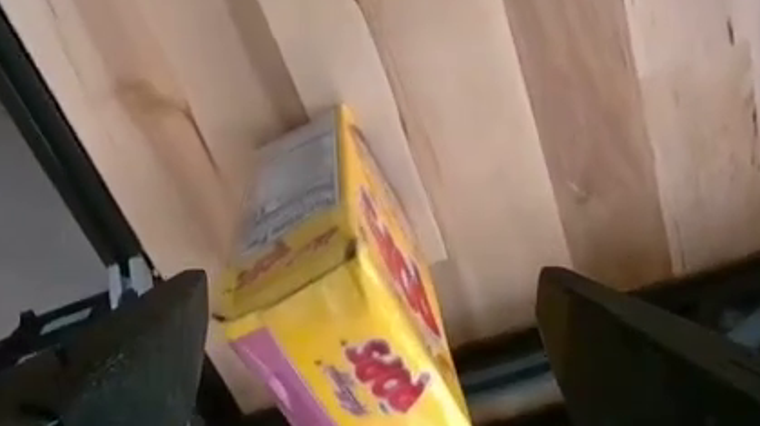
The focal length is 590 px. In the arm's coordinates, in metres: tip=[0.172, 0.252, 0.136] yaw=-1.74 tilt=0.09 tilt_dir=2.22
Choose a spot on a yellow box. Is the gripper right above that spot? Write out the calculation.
Yellow box: at (349, 309)
Going straight down, the gripper lands at: (373, 89)
Error right in the picture ≈ -0.007 m
Error up in the picture ≈ -0.020 m
Picture right, in the arm's axes = (cos(yaw), sin(yaw)) = (cos(-1.74), sin(-1.74)) = (-0.168, -0.986)
Picture up, in the arm's axes = (-sin(yaw), cos(yaw)) = (0.986, -0.168)
Move = error right · picture right + error up · picture up = -0.007 · (-0.168, -0.986) + (-0.020) · (0.986, -0.168) = (-0.019, 0.010) m
New position = tip + move = (0.172, 0.252) + (-0.019, 0.010) = (0.153, 0.262) m
Length of the move = √((-0.019)² + 0.010²) = 0.021 m
Lined up (within 0.02 m)? 0.021 ≥ 0.02, so no
